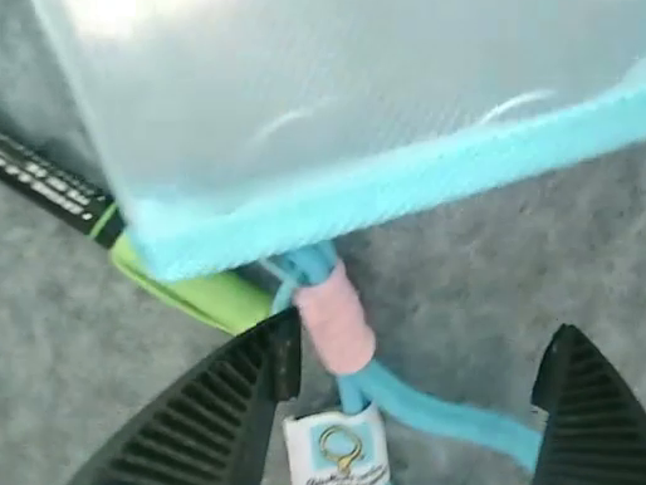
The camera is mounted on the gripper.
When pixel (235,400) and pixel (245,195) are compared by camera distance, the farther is pixel (245,195).
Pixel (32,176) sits 0.13 m from the camera.
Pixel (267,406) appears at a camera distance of 0.11 m.
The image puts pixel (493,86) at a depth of 0.13 m.
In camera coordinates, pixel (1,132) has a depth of 0.13 m.
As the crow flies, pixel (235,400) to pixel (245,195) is 0.05 m.
